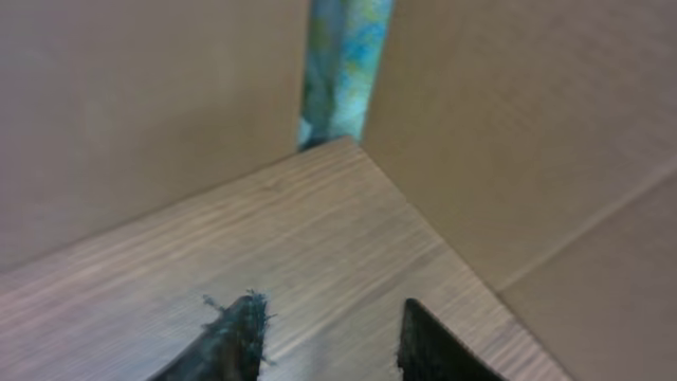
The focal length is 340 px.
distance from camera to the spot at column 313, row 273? Approximately 299 millimetres.
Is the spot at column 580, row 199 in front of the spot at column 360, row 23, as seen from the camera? Yes.
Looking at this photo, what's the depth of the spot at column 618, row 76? Approximately 176 millimetres.
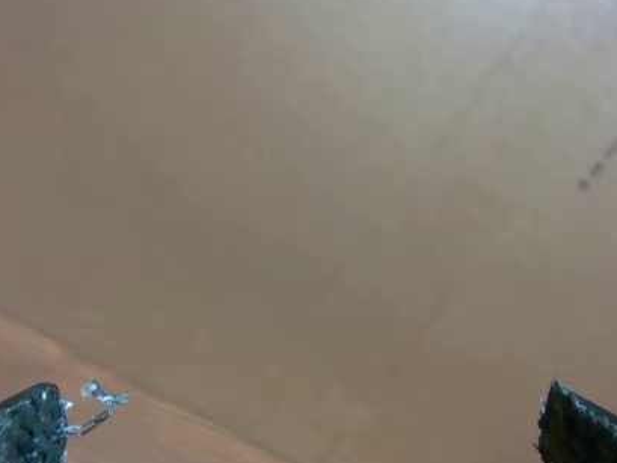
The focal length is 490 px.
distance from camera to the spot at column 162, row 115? Approximately 547 millimetres.
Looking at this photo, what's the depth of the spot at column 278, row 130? Approximately 564 millimetres.
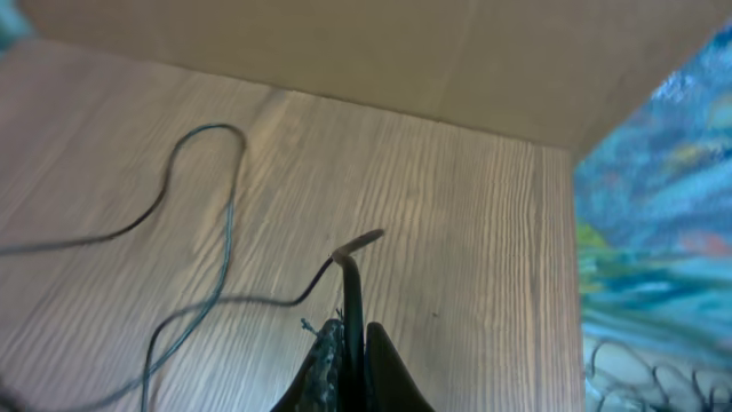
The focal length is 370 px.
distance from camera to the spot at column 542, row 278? Approximately 418 millimetres.
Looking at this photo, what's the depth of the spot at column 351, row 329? Approximately 84 millimetres.
